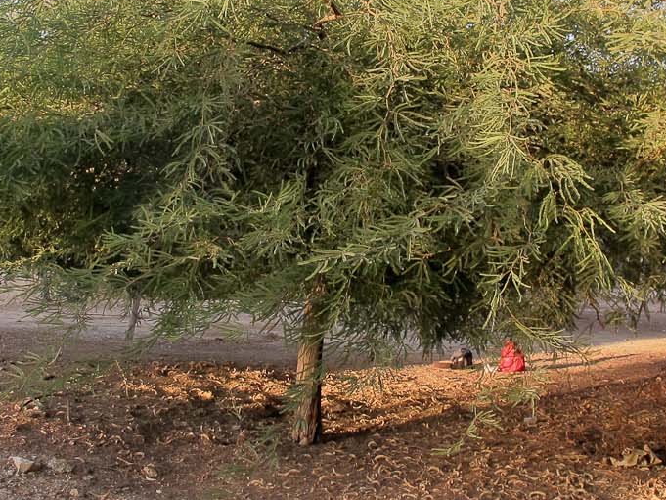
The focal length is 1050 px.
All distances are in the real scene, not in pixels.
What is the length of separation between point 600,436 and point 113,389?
14.5 ft

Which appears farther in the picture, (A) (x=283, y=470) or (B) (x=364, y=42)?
(A) (x=283, y=470)

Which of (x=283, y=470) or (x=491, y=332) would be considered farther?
(x=283, y=470)

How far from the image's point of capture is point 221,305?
18.5 ft

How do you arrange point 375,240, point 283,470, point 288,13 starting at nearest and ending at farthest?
point 375,240 → point 288,13 → point 283,470

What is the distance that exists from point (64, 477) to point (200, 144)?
271 cm

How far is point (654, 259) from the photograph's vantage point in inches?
269

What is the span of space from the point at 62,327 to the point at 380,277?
1875mm

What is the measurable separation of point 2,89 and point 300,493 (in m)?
3.39

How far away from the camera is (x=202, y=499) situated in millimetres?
6984

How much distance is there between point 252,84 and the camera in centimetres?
620

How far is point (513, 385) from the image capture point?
20.1ft

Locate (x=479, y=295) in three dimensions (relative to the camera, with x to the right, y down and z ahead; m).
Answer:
(0.95, 0.29, 6.82)

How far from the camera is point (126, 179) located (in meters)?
6.65

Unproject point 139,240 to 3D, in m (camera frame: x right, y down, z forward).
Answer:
(-0.97, -0.05, 5.26)

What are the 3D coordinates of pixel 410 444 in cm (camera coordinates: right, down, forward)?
(64, 162, 882)

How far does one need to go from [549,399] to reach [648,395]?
149 cm

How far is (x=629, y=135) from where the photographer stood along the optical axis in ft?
22.0

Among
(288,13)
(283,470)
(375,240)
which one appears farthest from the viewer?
(283,470)

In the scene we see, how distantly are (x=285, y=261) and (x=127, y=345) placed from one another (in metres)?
1.51

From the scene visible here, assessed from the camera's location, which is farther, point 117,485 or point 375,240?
point 117,485

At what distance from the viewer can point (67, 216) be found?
6844 millimetres

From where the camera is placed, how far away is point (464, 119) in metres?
5.58
